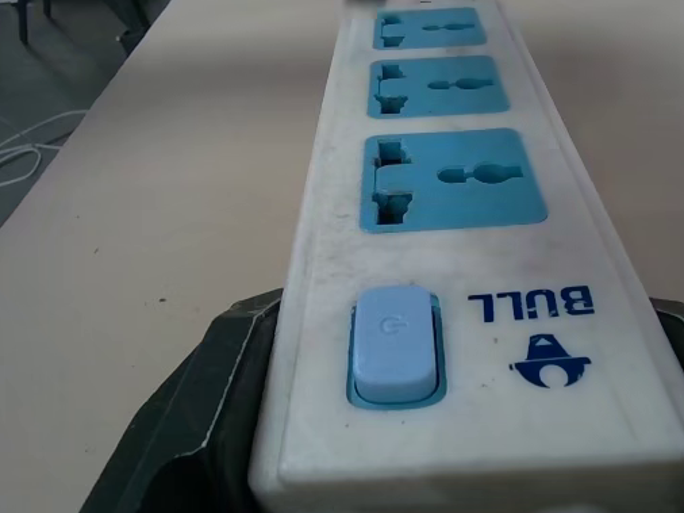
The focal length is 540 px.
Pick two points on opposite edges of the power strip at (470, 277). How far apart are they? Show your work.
True size ≈ 5.6 cm
Opposite edges: (295, 243), (653, 313)
Apparent size = √((653 - 295)² + (313 - 243)²) = 365 px
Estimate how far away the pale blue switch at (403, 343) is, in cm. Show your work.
True size ≈ 1.0 cm
Opposite edges: (353, 346), (434, 342)
Apparent size = √((434 - 353)² + (346 - 342)²) = 81 px
Depth = focal length × true size / apparent size = 540 × 1.0 / 81 = 6.7 cm
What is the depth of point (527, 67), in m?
0.135
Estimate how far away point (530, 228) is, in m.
0.086
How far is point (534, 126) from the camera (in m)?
0.113
